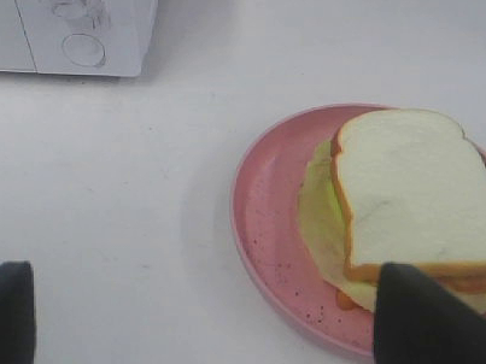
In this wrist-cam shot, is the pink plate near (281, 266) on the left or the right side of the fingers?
I'd say right.
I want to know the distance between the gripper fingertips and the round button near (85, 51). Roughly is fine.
The round button near (85, 51) is 42 centimetres away.
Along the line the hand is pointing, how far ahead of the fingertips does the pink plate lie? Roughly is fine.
26 centimetres in the pointing direction.
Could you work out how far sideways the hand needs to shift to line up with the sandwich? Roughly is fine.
13 centimetres to the right or so.
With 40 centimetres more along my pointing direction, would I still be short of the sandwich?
No
